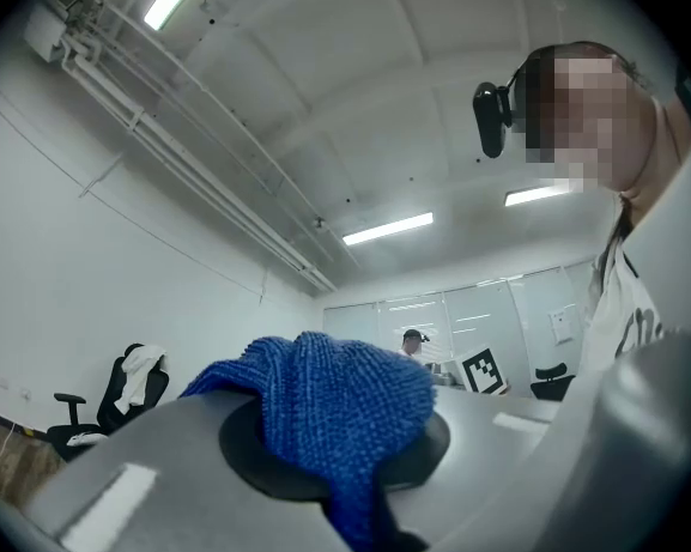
Q: Which is the more faraway one, the surface at (x=436, y=206) or the surface at (x=331, y=273)? Reply in plain English.
A: Measured from the camera, the farther of the surface at (x=436, y=206) and the surface at (x=331, y=273) is the surface at (x=331, y=273).
Q: Quick sanity check: the surface at (x=441, y=198) more than 6 meters out from the camera? (yes/no)
A: no
Q: Distance from camera to the surface at (x=460, y=217): does it exceed 7 meters? (yes/no)
A: no
Q: please estimate depth for the surface at (x=223, y=199)
Reply in plain English.
A: As far as I can tell, the surface at (x=223, y=199) is 1.67 meters from the camera.
Q: how far between the surface at (x=460, y=217) and the surface at (x=223, y=199)
Reply in plain English.
A: Taking depth into account, the surface at (x=460, y=217) and the surface at (x=223, y=199) are 3.96 meters apart.
Q: Order the surface at (x=364, y=310) and the surface at (x=229, y=200) by distance to the camera: which is closest? Reply in plain English.
A: The surface at (x=364, y=310) and the surface at (x=229, y=200) differ in depth, and the closer of them is the surface at (x=229, y=200).
Q: From the surface at (x=441, y=198), how far is the surface at (x=364, y=310)? Reply in plain English.
A: Going straight from the surface at (x=441, y=198) to the surface at (x=364, y=310) covers 2.45 meters.
